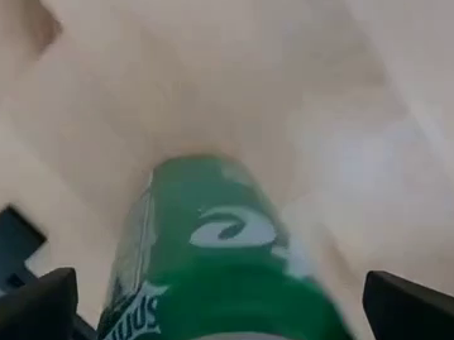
How far does the green Sprite can at (219, 296) sit from the gripper fingertips, in millimetres? Answer: 27
